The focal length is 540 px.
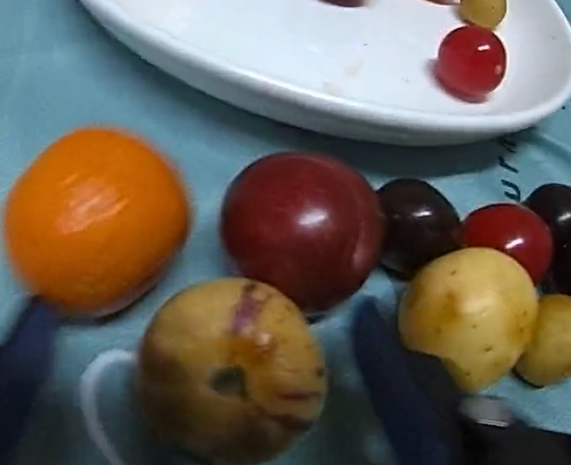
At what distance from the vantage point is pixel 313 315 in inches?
5.20

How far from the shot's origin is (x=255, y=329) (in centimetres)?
10.5

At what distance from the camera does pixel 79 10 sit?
7.61 inches

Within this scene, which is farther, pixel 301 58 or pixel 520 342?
pixel 301 58

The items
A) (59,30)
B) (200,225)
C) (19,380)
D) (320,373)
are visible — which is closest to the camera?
(19,380)

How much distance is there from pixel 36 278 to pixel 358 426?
0.084m

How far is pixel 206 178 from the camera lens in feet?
0.527

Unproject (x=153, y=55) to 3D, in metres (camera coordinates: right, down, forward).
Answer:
(-0.040, -0.054, 0.155)

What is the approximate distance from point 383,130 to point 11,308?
11.4 cm

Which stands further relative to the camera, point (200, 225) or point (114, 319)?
point (200, 225)

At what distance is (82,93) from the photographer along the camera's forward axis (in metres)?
0.168

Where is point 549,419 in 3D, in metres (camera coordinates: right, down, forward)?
(0.079, 0.057, 0.139)

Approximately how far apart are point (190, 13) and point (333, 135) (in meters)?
0.086

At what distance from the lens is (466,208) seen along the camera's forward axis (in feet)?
0.592

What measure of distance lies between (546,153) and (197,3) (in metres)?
0.164

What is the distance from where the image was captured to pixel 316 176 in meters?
0.124

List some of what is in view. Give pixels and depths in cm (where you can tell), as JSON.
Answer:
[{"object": "mottled yellow fruit", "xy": [230, 383], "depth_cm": 10.1}, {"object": "glossy dark red plum", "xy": [302, 228], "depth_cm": 11.9}, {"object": "smooth yellow fruit", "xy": [468, 315], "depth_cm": 12.2}, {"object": "red cherry tomato", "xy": [507, 237], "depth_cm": 15.0}, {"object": "oval white plate", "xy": [287, 72]}]

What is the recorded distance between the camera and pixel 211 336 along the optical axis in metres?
0.103
